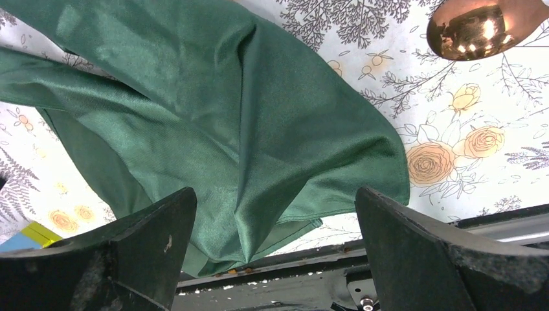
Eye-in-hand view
What depth does the camera see the point at 72,280 at?
The estimated depth of the point at 72,280 from the camera is 6.0 centimeters.
Between the point at 65,265 and the point at 416,43, what's closest to the camera?
Of the point at 65,265 and the point at 416,43, nearest the camera position is the point at 65,265.
How far away from the viewer does the point at 28,230 sit?
Along the camera's viewing axis, the point at 28,230 is 33.9 centimeters out.
